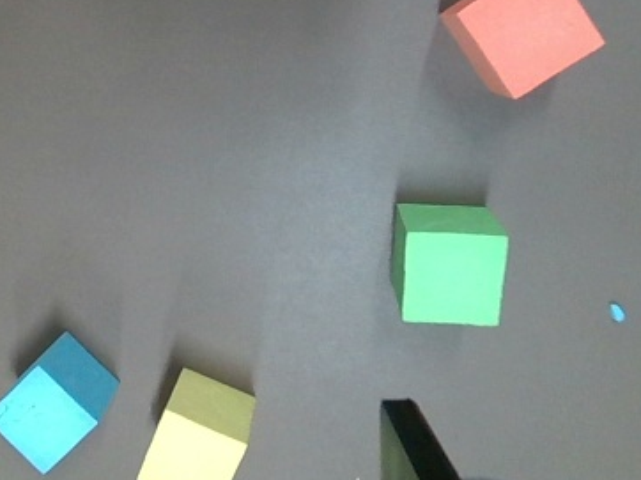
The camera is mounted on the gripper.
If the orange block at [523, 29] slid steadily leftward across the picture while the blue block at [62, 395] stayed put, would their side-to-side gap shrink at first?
yes
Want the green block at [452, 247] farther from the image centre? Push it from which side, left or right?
left
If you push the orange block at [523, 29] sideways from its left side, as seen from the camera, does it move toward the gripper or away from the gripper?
away from the gripper
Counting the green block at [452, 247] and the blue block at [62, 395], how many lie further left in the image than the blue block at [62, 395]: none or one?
none
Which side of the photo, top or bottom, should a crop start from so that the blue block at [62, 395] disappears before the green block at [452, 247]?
bottom
